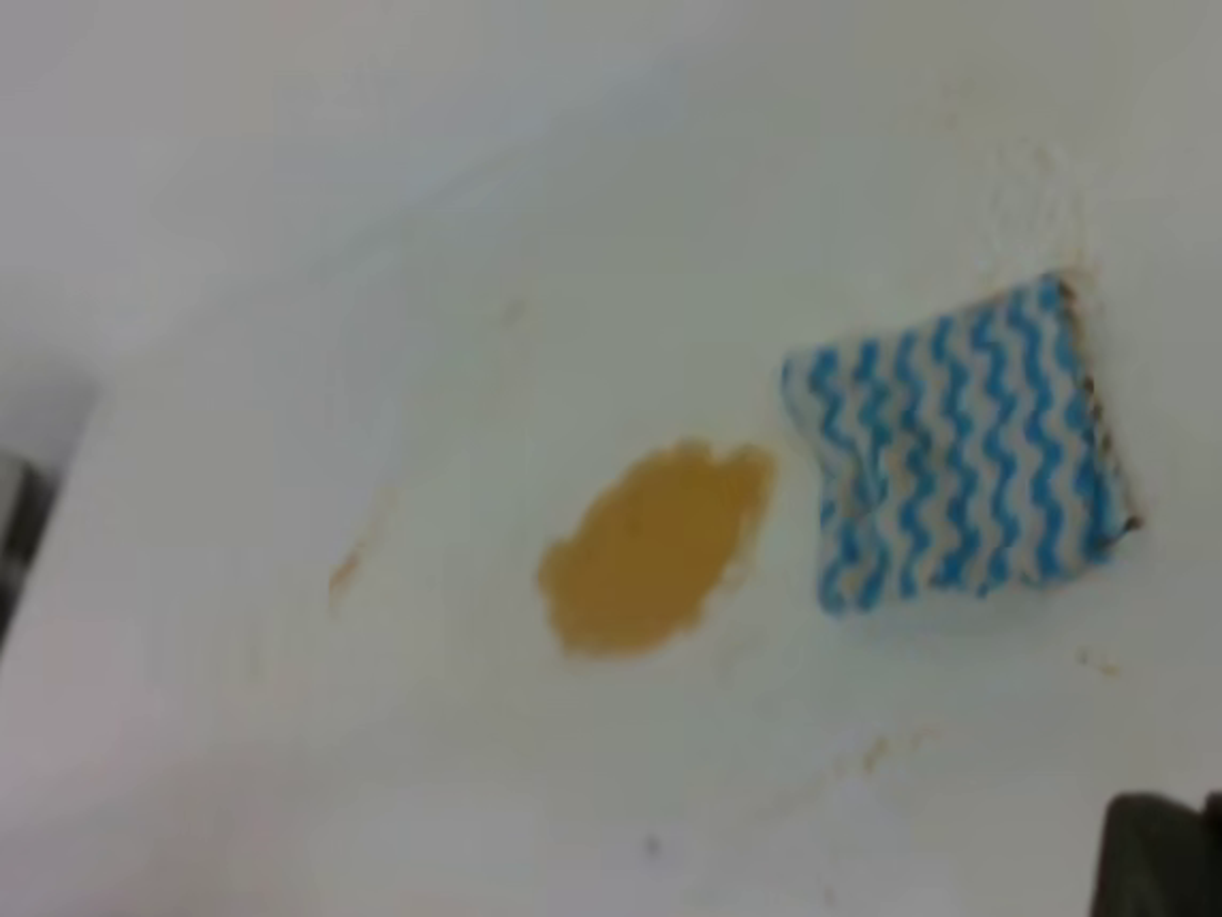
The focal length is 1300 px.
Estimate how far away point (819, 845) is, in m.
0.37
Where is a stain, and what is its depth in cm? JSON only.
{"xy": [652, 548], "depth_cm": 45.4}
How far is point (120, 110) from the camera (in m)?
0.62
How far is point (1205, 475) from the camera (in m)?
0.35
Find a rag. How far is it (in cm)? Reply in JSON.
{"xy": [966, 454], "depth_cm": 38.0}
